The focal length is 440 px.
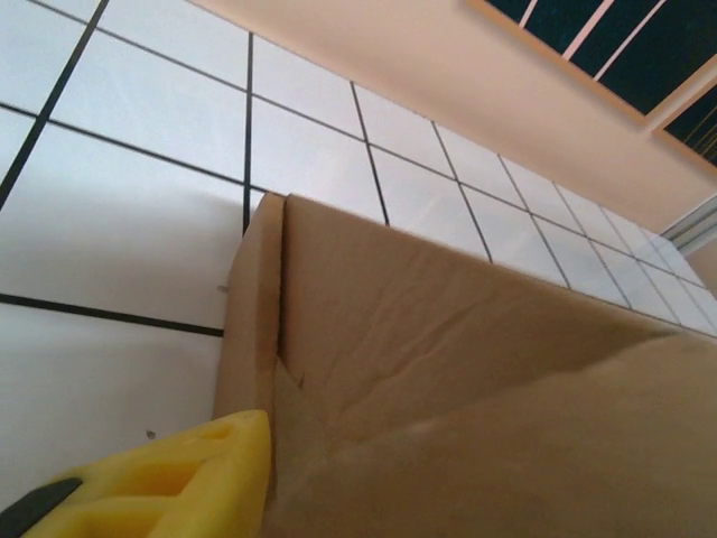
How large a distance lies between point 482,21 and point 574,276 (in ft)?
0.869

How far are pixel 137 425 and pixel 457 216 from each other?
11.21 inches

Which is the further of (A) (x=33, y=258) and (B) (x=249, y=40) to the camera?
(B) (x=249, y=40)

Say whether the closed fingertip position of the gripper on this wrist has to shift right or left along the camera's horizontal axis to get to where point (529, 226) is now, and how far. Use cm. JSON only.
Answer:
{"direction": "right", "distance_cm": 16.8}

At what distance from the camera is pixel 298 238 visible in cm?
16.2

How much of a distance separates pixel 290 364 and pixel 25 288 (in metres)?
0.106

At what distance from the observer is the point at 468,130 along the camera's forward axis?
0.520 m

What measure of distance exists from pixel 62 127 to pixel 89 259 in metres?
0.080

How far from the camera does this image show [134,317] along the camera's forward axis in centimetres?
17.1

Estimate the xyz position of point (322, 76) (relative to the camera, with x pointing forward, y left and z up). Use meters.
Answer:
(0.394, 0.031, 0.174)

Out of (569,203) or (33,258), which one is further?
(569,203)

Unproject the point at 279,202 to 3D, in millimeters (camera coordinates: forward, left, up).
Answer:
(185, 32, 29)

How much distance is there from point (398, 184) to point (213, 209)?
16.3cm

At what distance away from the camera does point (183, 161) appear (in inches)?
9.34

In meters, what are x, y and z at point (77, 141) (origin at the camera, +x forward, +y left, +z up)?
(0.208, 0.132, 0.062)

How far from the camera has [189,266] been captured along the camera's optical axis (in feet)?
0.653

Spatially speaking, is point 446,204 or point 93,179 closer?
point 93,179

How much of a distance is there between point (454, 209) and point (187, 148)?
217 mm

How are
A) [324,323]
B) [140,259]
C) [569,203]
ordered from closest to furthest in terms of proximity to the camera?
[324,323]
[140,259]
[569,203]

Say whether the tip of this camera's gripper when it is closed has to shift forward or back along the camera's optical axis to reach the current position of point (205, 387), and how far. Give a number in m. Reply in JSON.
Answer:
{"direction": "forward", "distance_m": 0.075}

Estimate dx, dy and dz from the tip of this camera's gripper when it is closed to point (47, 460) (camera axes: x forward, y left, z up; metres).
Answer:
(0.037, 0.093, -0.022)

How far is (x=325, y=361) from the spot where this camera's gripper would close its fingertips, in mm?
23

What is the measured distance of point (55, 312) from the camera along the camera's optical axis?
15.7cm

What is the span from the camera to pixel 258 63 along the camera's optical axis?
1.145ft

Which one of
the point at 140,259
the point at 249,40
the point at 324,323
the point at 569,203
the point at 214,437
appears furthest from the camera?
the point at 569,203

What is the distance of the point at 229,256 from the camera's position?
0.214 m

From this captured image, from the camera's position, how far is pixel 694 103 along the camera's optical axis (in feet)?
1.812
